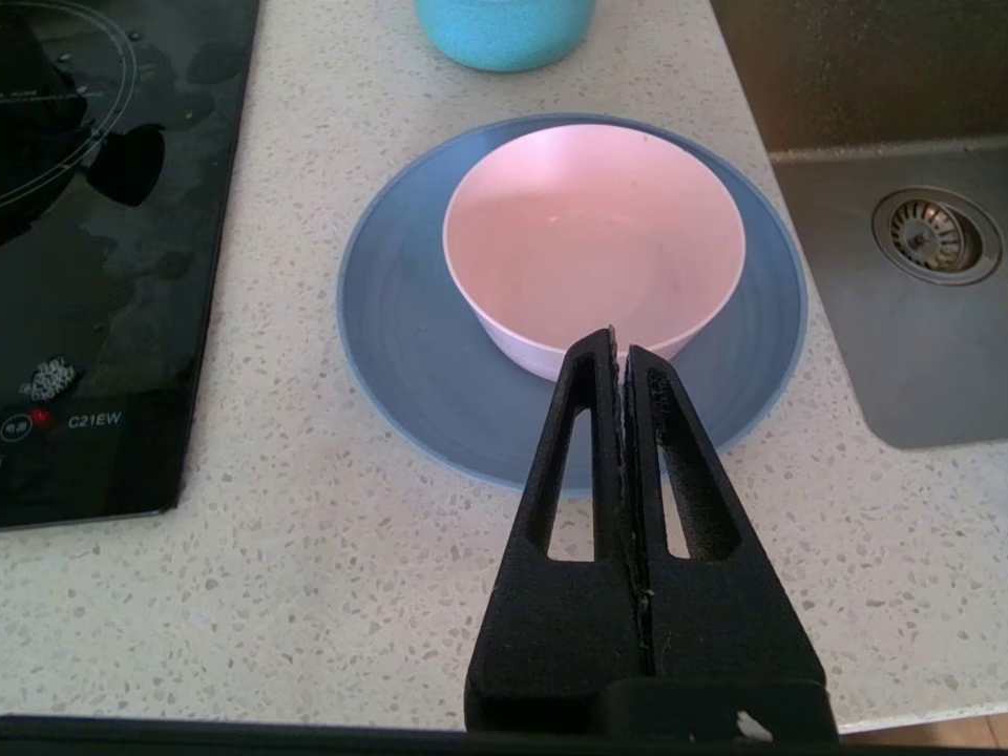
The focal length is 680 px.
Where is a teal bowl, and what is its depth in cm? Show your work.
Pixel: (503, 33)
Edge pixels: (426, 36), (585, 36)
Size in pixels = 585 - 426 = 159 px
Actual size: about 9.1 cm
Depth = focal length * actual size / size in pixels = 680 * 9.1 / 159 = 38.9 cm
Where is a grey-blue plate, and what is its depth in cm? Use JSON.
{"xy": [399, 345], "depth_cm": 28.8}
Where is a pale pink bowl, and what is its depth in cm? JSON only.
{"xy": [595, 236], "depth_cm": 31.9}
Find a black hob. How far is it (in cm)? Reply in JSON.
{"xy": [32, 264], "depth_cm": 32.1}
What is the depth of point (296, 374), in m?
0.300
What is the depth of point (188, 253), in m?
0.326
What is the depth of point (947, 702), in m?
0.239
